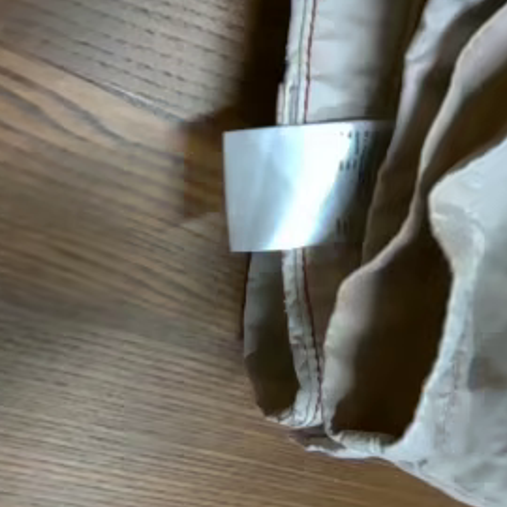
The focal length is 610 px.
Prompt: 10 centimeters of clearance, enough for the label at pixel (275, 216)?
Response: yes

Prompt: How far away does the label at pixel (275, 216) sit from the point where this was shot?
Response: 19.8 centimeters

